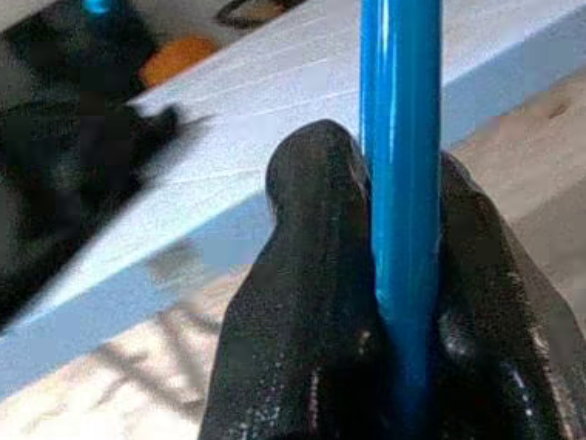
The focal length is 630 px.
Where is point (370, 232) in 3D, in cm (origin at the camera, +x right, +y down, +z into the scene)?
(0.9, 0.1, 6.9)

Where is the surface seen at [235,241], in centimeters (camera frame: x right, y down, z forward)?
(-3.9, 1.4, 43.9)

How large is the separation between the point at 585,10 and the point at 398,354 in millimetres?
454

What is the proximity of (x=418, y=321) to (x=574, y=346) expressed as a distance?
0.016 m

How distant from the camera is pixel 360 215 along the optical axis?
70mm

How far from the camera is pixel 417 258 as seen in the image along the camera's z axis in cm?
6.3

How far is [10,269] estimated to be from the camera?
1.593 feet

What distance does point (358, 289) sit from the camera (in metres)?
0.063

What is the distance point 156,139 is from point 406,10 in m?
0.615

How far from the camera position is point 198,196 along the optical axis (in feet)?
1.549

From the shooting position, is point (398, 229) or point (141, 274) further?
point (141, 274)

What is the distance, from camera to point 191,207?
0.459 metres

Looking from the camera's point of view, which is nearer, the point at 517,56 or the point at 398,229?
the point at 398,229

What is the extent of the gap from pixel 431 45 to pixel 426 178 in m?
0.014

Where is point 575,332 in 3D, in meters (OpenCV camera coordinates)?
(0.030, 0.012, 0.065)

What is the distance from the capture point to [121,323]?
1.498 ft

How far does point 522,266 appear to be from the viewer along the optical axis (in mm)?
69

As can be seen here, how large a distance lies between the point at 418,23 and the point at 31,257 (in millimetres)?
474

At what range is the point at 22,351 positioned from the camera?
1.494 ft

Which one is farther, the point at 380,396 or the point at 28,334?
the point at 28,334

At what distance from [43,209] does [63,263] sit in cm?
6.3
